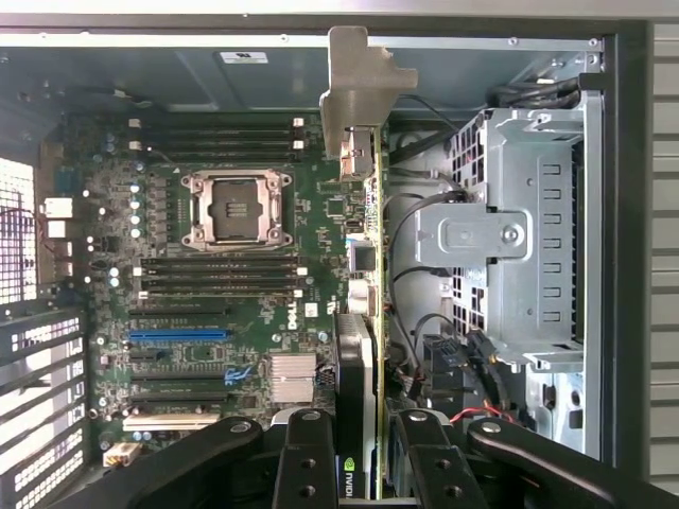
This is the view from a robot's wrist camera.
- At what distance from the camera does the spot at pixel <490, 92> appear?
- The distance from the camera to the spot at pixel <490, 92> comes out to 34.4 cm.
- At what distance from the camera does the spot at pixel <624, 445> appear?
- The distance from the camera to the spot at pixel <624, 445> comes out to 25.6 cm.
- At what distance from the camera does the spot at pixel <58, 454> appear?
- The distance from the camera to the spot at pixel <58, 454> comes out to 34.7 cm.
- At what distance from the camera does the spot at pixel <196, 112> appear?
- The distance from the camera to the spot at pixel <196, 112> comes out to 38.7 cm.
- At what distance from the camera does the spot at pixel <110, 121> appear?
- The distance from the camera to the spot at pixel <110, 121> comes out to 38.3 cm.
